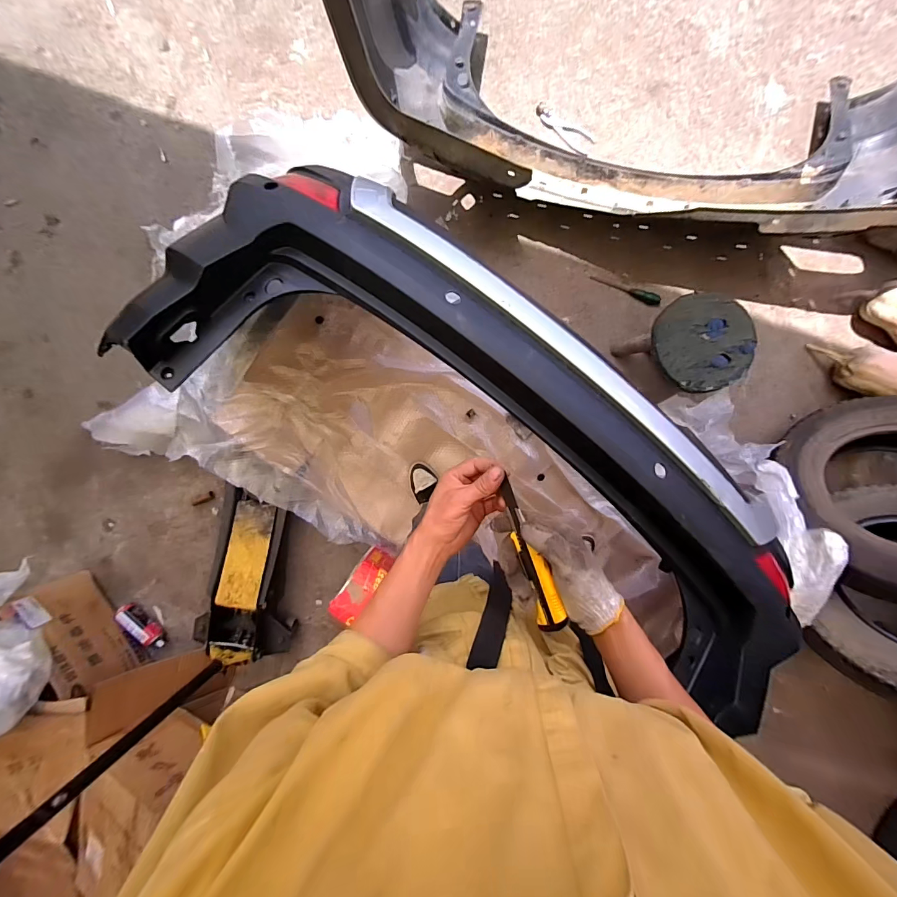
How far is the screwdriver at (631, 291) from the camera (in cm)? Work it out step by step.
Edges: (590, 278), (661, 299)
Actual size across the line of sight ~ 25.2 cm
Size in pixels = sqrt((661 - 590)**2 + (299 - 278)**2) = 74 px
Focal length ~ 390 px
Depth = focal length * actual size / size in pixels = 390 * 25.2 / 74 = 132.8 cm
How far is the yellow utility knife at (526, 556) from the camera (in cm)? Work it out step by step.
Edges: (505, 477), (556, 631)
Actual size across the line of sight ~ 18.4 cm
Size in pixels = sqrt((556 - 505)**2 + (631 - 477)**2) = 162 px
Depth = focal length * actual size / size in pixels = 390 * 18.4 / 162 = 44.3 cm
